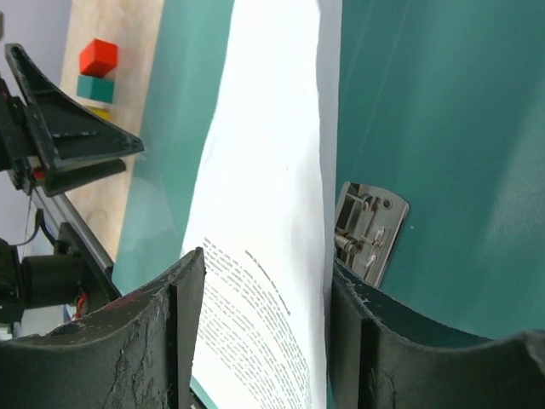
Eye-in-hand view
On which side, left or right, of the fingers is the small metal clip at (x=373, y=210)? Answer in JSON.
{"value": "right"}
How far is the teal block at (x=94, y=89) displaced sideways from the gripper fingers? Give it in millimetres. Answer in JSON. Positive means left.
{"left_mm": 192}
How far in front of the tool tip does the teal block at (x=94, y=89) sit along the gripper's axis, ignoring sideways offset? Give it in millimetres. Answer in JSON.
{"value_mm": 288}
